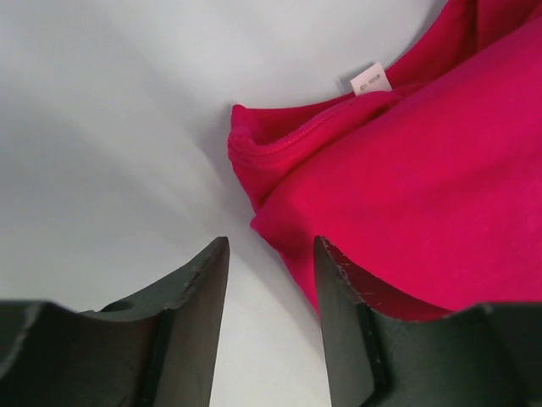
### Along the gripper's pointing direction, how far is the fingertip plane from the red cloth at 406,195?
3.5 cm

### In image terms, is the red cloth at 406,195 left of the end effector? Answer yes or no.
no

